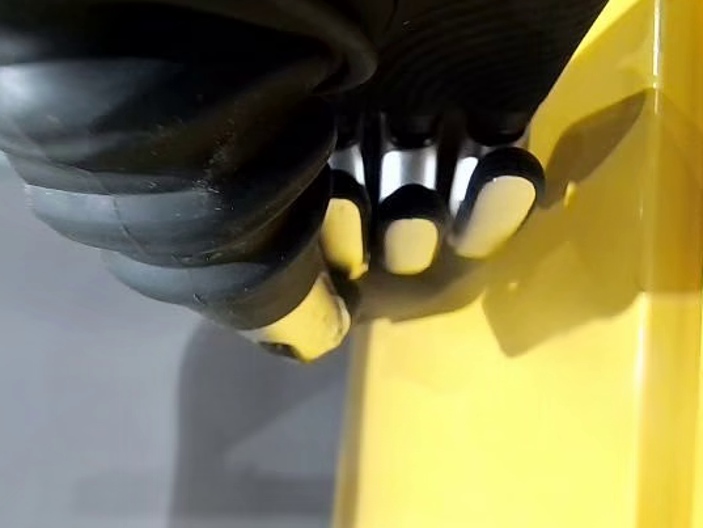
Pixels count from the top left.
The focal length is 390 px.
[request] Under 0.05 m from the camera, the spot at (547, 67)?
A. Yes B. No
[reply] B
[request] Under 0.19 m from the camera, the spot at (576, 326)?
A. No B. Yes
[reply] B
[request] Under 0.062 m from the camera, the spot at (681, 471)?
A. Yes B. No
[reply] B
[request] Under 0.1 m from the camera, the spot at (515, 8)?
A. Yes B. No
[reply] A
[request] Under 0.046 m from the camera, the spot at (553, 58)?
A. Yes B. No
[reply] B
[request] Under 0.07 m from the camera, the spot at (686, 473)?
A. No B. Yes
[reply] A
